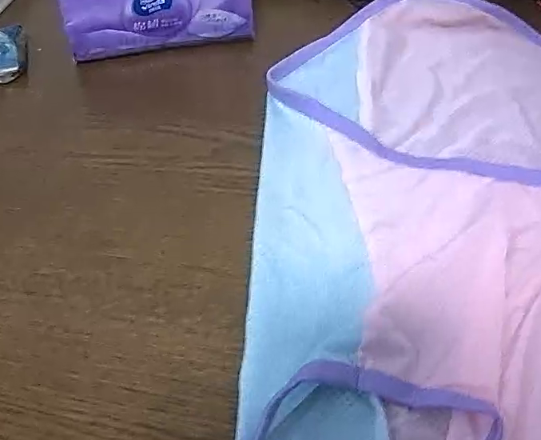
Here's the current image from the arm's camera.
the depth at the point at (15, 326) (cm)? The point at (15, 326) sits about 27.4 cm away.
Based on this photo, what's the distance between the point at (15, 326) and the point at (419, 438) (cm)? I'd say 20.0 cm.
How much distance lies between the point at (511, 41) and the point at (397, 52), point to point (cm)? roughly 10.0 cm
